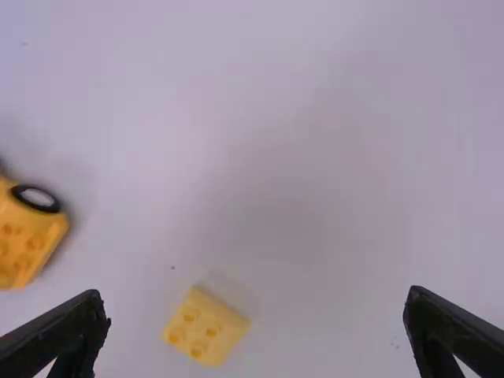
Input: From the camera's view, to which side is the gripper displaced from the car, left or right?
Output: right
Input: After a 180-degree roll of the camera about its lens axis, is the car pictured to the left or right of the block @ (x=205, y=328)?
Output: right
Input: If a banner gradually covered the image from the bottom up, which of the car or the block @ (x=205, y=328) would be hidden first?
Output: the block
Input: Viewed upside down, would the car look higher in the photo than the block @ (x=205, y=328)?
Output: no
